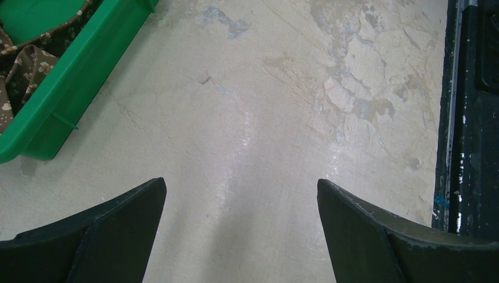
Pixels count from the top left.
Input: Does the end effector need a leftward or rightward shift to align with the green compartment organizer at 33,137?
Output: Hmm, left.
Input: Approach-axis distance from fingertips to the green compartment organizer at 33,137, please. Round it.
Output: Approximately 5 cm.
